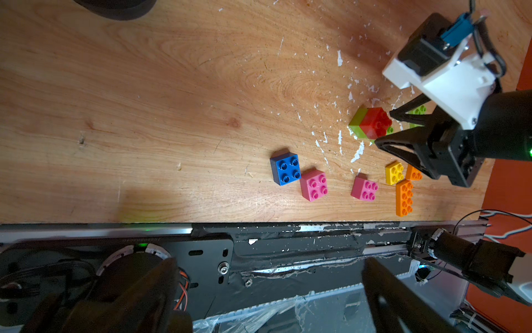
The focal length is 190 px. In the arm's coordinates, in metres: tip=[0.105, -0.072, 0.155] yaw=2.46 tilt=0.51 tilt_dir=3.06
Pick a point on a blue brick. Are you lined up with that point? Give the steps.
Blue brick: at (285, 163)
Spot straight below the gripper: (219, 184)
Offset right in the picture ≈ 0.078 m
Offset up in the picture ≈ 0.022 m
Picture right, in the arm's axes = (cos(yaw), sin(yaw)) = (cos(2.46), sin(2.46)) = (-0.777, 0.630)
Picture up, in the arm's axes = (-sin(yaw), cos(yaw)) = (-0.630, -0.777)
Move = offset right · picture right + offset up · picture up = 0.078 · (-0.777, 0.630) + 0.022 · (-0.630, -0.777) = (-0.074, 0.032) m
Goal = tip + move = (0.105, -0.072) + (-0.074, 0.032) = (0.031, -0.040) m
Length of the move = √((-0.074)² + 0.032²) = 0.081 m
Lined up (within 0.02 m)? 0.081 ≥ 0.02, so no
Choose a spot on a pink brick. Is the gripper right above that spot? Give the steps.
Pink brick: at (313, 182)
Spot straight below the gripper: (219, 184)
Offset right in the picture ≈ 0.120 m
Offset up in the picture ≈ -0.005 m
Picture right, in the arm's axes = (cos(yaw), sin(yaw)) = (cos(2.46), sin(2.46)) = (-0.777, 0.630)
Picture up, in the arm's axes = (-sin(yaw), cos(yaw)) = (-0.630, -0.777)
Move = offset right · picture right + offset up · picture up = 0.120 · (-0.777, 0.630) + (-0.005) · (-0.630, -0.777) = (-0.090, 0.079) m
Goal = tip + move = (0.105, -0.072) + (-0.090, 0.079) = (0.015, 0.007) m
Length of the move = √((-0.090)² + 0.079²) = 0.120 m
Lined up (within 0.02 m)? 0.120 ≥ 0.02, so no
